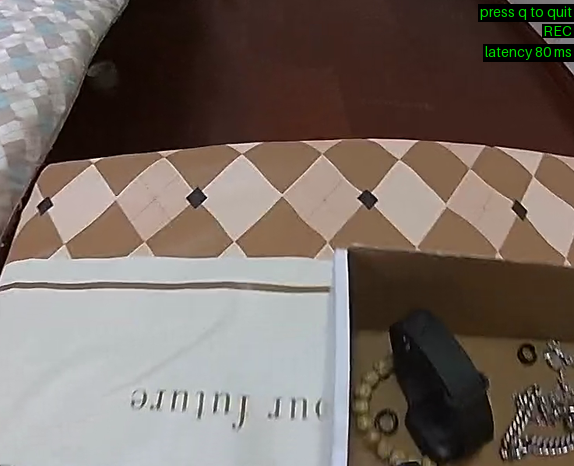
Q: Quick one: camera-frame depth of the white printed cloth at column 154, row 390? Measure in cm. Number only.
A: 24.1
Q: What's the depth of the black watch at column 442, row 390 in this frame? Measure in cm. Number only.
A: 19.8
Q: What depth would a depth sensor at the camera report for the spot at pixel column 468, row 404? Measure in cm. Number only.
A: 19.3
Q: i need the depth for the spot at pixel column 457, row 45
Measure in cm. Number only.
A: 140.7
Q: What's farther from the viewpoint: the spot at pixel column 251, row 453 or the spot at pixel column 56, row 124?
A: spot at pixel column 56, row 124
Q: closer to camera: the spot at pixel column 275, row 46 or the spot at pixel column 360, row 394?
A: spot at pixel column 360, row 394
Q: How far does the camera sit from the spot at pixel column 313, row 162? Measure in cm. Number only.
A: 35.4
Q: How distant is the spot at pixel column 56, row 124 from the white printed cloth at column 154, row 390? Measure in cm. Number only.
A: 37.5
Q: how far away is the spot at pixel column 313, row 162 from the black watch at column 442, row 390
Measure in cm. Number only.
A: 20.3
